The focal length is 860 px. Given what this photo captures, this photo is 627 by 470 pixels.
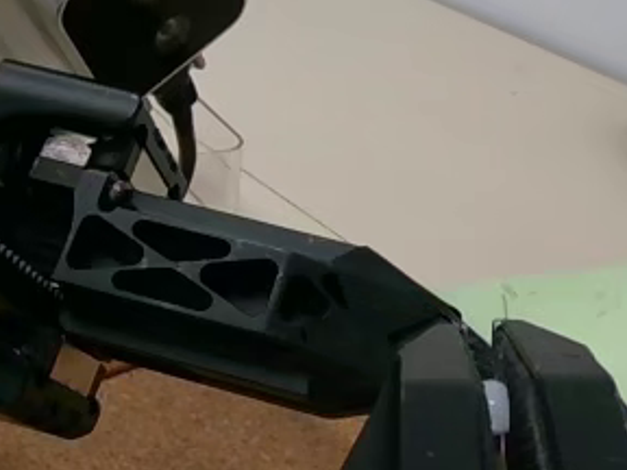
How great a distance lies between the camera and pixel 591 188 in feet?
1.737

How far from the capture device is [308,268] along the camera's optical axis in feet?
0.445

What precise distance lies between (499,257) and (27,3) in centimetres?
32.0

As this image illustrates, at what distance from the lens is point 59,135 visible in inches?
5.95

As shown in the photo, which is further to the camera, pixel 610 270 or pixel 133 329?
pixel 610 270

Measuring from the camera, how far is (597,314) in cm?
40.6

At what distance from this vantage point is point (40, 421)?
0.146 metres

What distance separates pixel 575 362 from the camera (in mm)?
80

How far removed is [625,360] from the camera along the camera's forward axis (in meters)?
0.376

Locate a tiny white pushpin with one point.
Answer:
[493,401]

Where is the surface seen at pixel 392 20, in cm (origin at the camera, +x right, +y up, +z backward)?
(7.4, 19.7, -80.3)

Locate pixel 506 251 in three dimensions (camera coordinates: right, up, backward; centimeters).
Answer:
(10.2, -0.9, -44.8)

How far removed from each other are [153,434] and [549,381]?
0.231m

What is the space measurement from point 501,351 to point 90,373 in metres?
0.092

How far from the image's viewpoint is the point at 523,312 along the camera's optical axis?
401 mm

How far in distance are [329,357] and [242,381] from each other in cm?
1.6

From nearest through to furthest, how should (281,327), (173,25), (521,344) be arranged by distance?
1. (521,344)
2. (281,327)
3. (173,25)
